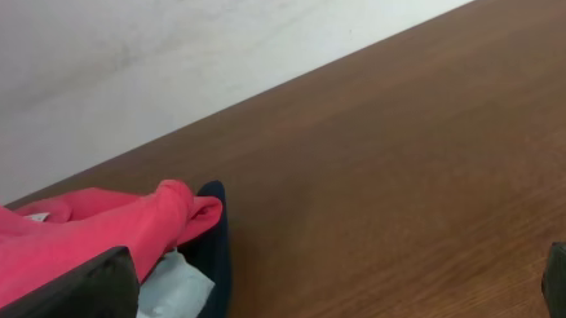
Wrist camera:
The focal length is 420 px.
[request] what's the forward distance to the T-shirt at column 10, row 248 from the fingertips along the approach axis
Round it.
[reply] 13 cm.
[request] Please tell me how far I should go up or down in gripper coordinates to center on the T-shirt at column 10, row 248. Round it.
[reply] Down: 12 cm.
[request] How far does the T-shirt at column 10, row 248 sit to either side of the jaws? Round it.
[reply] Left: 21 cm.
